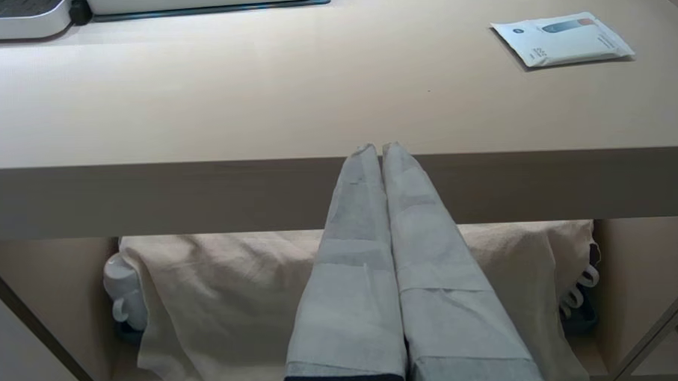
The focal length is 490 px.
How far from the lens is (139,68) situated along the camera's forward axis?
0.517 metres

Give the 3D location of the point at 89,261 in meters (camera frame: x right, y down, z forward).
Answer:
(-0.368, 0.104, 0.708)

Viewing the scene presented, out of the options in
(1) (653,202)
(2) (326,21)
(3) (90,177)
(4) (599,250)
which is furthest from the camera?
(4) (599,250)

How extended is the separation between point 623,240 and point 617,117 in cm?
35.6

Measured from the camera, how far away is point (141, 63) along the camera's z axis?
0.524 meters

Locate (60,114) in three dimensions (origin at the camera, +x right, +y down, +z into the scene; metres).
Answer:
(-0.268, -0.073, 0.461)

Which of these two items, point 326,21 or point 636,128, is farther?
point 326,21

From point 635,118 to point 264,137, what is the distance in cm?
33.6

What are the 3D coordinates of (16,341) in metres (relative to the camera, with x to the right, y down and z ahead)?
(-0.412, 0.193, 0.613)

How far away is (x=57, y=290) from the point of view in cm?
63.7

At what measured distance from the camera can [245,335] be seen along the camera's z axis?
0.777 metres

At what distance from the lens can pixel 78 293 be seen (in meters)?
0.686

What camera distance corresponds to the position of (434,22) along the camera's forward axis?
22.74 inches

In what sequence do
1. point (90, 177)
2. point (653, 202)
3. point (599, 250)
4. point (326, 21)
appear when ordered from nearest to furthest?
point (90, 177) < point (653, 202) < point (326, 21) < point (599, 250)

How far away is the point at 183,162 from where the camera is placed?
0.408m

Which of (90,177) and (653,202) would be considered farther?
(653,202)

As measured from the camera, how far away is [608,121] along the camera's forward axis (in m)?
0.438

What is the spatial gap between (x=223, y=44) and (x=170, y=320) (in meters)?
0.449

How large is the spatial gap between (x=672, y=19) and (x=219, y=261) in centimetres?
67.4

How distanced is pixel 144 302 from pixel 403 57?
53.0cm

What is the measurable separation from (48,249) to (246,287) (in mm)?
272

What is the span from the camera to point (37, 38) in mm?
567

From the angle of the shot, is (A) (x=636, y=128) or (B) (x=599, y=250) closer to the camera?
(A) (x=636, y=128)
